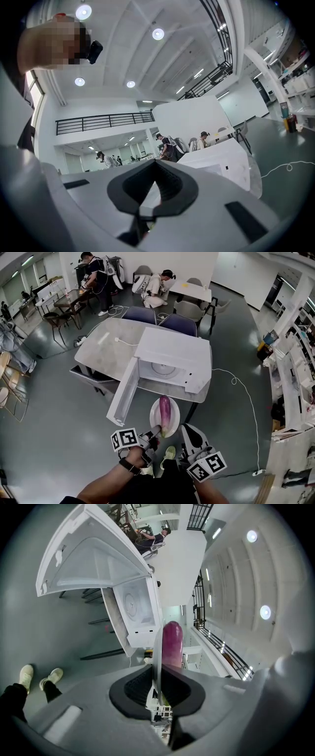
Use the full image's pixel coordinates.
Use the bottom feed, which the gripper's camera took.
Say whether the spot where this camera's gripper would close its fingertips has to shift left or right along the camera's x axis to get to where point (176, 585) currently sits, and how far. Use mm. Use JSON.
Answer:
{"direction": "right", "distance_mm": 877}

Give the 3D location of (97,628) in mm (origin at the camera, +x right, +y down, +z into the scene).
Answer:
(-865, -17, 922)

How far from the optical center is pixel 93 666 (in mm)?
765

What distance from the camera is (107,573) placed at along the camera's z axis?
0.622 ft

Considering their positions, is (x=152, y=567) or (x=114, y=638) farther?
(x=152, y=567)

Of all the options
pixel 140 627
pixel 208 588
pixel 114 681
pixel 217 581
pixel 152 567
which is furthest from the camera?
pixel 208 588

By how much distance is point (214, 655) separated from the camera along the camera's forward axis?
2185 mm

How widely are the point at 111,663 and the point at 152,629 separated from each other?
1.171 m

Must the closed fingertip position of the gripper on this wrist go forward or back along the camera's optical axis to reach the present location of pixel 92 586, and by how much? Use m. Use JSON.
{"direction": "forward", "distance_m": 0.110}

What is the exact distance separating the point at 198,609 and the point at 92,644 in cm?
547.0

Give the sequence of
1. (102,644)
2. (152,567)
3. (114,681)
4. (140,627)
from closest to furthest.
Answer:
(114,681) → (140,627) → (102,644) → (152,567)

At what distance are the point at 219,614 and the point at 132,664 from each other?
6.634m

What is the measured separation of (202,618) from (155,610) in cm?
549.8

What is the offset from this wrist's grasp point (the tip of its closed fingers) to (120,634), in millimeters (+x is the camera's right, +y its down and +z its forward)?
(-232, -24, 319)

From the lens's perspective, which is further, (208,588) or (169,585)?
(208,588)

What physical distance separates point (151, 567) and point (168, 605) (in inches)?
74.50

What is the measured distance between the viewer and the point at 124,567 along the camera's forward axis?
0.190 meters

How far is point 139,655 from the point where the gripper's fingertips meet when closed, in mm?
2487

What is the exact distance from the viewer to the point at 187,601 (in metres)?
3.198

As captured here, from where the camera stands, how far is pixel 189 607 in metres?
4.425

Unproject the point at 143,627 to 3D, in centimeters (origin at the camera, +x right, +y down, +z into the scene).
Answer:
(-8.5, -1.4, 47.0)

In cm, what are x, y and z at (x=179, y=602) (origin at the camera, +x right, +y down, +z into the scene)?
(107.1, -124.3, 325.3)

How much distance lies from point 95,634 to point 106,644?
0.277 meters

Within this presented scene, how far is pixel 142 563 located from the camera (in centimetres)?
19.4

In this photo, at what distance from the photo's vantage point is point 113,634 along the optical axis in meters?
1.244

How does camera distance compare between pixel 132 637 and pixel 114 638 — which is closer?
pixel 132 637

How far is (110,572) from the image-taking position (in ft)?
0.634
